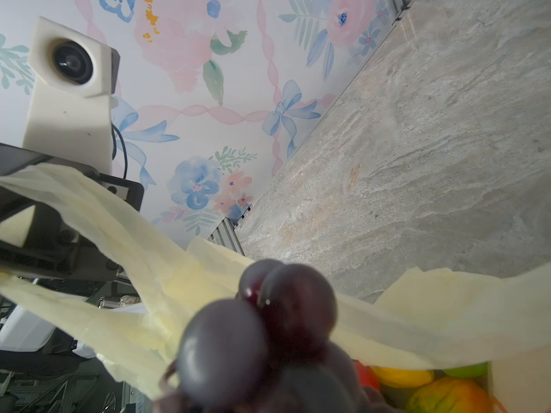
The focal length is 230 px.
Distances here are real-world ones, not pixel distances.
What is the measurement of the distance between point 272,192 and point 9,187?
21.58 inches

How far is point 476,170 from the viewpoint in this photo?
0.347 metres

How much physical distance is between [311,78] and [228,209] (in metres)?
0.424

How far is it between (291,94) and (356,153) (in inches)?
10.03

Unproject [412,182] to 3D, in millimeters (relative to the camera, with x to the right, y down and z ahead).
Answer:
(227, -38, 398)

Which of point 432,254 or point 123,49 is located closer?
point 432,254

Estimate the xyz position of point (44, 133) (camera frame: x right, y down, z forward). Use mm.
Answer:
(-151, -45, 145)

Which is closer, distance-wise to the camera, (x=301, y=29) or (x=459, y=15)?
(x=459, y=15)

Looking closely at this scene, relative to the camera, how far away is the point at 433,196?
369mm

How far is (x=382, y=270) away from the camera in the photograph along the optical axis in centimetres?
37.1

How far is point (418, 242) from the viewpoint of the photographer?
35.5 cm

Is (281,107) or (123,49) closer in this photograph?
(123,49)

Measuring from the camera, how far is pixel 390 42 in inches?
22.39

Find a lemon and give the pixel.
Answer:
[401,377]

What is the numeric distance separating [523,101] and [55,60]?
52.6 cm

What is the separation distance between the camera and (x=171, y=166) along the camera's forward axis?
57.5cm

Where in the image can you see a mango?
(449, 396)

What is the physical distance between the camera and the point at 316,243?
0.473 meters

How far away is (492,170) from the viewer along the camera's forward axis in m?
0.334
